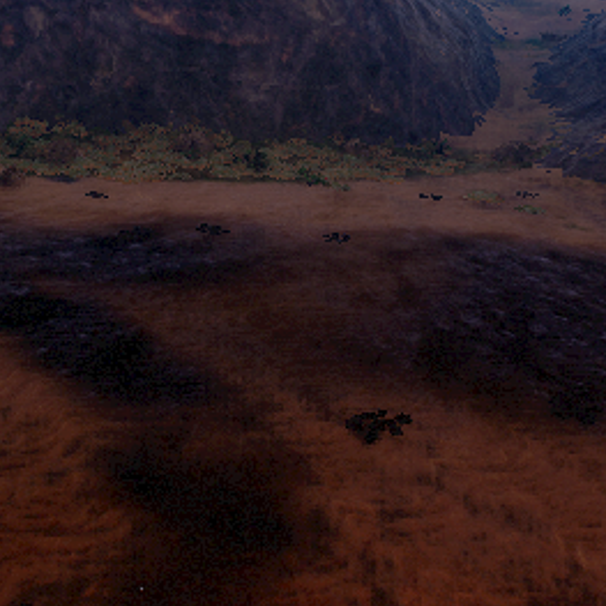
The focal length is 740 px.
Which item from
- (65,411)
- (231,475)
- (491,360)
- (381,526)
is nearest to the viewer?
(381,526)

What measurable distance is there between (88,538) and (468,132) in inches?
1015

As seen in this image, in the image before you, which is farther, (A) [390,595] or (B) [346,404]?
(B) [346,404]

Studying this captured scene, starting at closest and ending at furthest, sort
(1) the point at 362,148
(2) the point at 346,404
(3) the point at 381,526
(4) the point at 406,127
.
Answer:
(3) the point at 381,526
(2) the point at 346,404
(1) the point at 362,148
(4) the point at 406,127

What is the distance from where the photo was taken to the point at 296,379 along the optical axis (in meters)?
9.23

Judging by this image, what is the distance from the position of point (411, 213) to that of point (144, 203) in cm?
641

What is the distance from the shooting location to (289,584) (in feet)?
19.0

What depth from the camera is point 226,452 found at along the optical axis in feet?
24.5

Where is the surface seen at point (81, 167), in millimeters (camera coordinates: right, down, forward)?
(-5940, -3572, 19108)

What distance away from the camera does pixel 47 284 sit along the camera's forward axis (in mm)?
11360

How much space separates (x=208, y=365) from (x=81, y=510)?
3.30 meters

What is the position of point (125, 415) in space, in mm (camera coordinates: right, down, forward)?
(-1986, 1255, 7903)

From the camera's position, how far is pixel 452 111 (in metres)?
29.3

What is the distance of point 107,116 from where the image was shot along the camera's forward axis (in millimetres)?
23318

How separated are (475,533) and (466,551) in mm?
314

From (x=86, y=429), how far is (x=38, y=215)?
8.67m

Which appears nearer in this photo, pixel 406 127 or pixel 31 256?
pixel 31 256

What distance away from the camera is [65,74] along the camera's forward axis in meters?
23.6

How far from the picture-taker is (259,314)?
11158 mm

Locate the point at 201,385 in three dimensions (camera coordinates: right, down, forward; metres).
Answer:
(-1.26, 1.02, 8.78)

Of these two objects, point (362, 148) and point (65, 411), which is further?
point (362, 148)

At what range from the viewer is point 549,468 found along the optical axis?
793cm

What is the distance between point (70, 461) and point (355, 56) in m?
23.5
